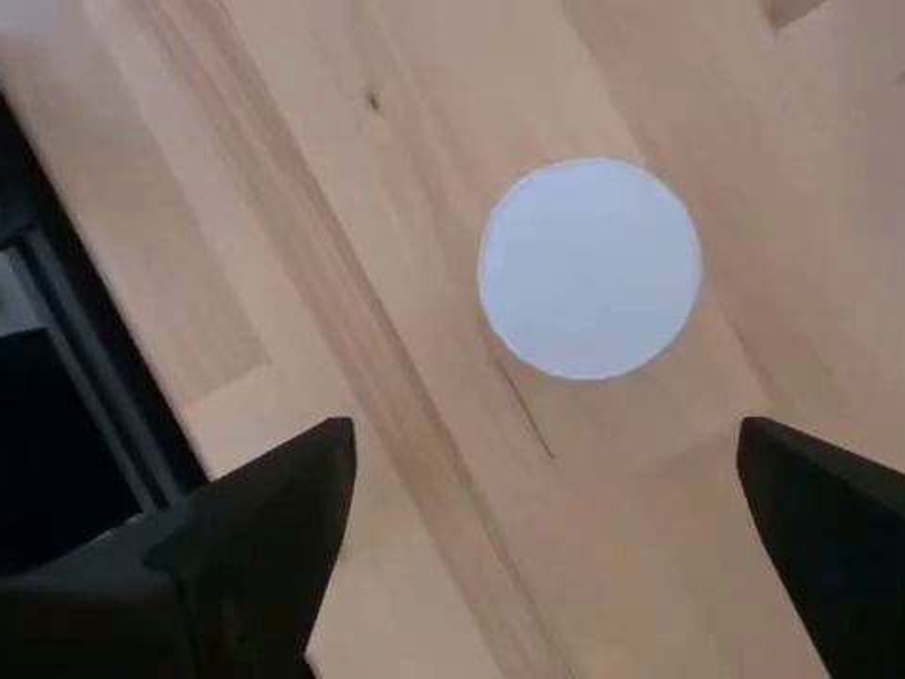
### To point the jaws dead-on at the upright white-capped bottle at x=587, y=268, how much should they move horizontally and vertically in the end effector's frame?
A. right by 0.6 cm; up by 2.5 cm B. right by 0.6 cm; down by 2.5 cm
A

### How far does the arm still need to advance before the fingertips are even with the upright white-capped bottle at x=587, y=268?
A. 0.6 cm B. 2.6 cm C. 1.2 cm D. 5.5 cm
B

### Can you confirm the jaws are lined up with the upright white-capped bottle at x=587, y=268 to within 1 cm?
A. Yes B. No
B

